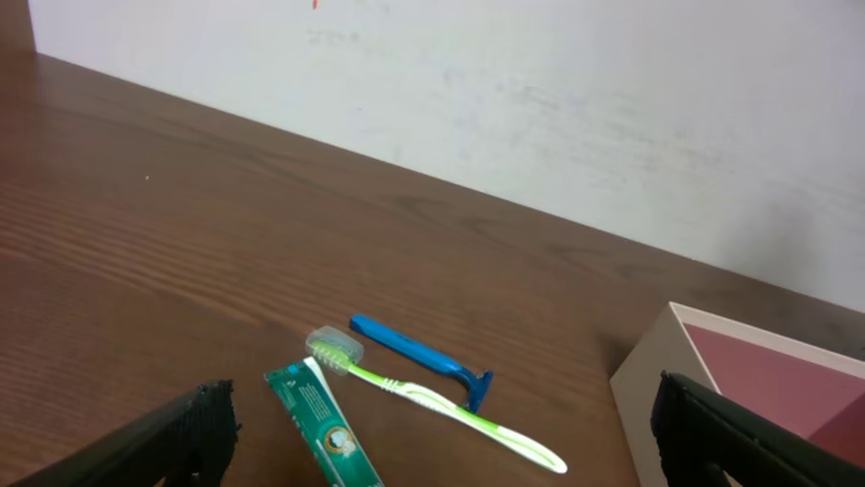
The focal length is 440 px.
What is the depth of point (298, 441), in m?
0.250
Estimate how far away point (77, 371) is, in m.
0.246
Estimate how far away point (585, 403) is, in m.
0.343
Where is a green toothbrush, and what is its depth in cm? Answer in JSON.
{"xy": [433, 403], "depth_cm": 29.2}
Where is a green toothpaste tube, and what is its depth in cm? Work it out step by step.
Pixel: (325, 426)
Endpoints: (305, 441), (345, 419)
Size in pixels = √((345 − 305)² + (441 − 419)²) = 46 px
Real size ≈ 2.4 cm
Depth = focal length × real size ÷ size in pixels = 440 × 2.4 ÷ 46 = 23.0 cm
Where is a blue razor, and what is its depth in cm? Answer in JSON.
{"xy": [421, 355], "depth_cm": 31.8}
